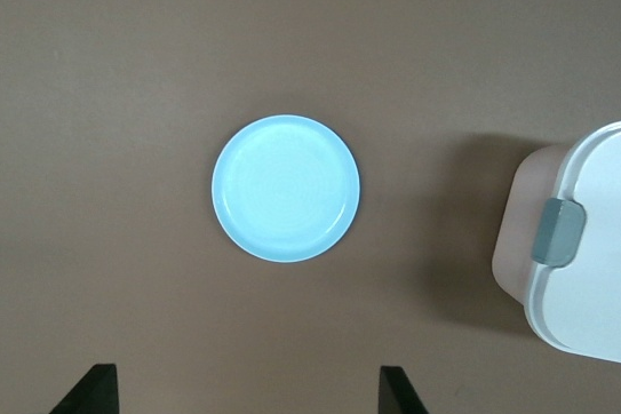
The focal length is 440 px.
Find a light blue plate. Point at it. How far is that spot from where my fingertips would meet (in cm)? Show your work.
Where the fingertips would meet: pixel (247, 390), depth ≈ 16.4 cm
Light blue plate: pixel (286, 173), depth ≈ 56.9 cm
Ahead = object depth - fingertip depth = 56.9 - 16.4 = 40.5 cm
Right of the fingertips ≈ 2.4 cm
Down from the fingertips ≈ -12.6 cm
Distance = √(ahead² + right² + down²) = √(40.5² + 2.4² + (-12.6)²) = 42.5 cm
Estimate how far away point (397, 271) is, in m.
0.595
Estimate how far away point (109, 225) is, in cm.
58.6
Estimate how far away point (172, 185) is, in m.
0.577
